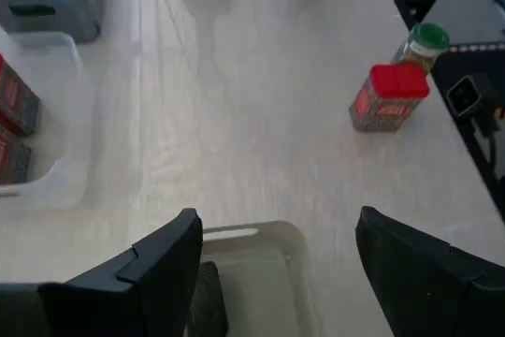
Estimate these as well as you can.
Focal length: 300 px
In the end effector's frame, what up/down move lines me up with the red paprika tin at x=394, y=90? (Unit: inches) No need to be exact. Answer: Up 1 inch
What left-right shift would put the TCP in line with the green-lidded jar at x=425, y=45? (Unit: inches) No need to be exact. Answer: Right 8 inches
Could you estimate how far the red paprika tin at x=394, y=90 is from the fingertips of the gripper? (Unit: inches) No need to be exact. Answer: 12 inches
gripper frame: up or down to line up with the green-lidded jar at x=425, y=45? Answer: Up
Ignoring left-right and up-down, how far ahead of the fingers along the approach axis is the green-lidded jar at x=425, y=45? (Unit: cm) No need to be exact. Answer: 29 centimeters
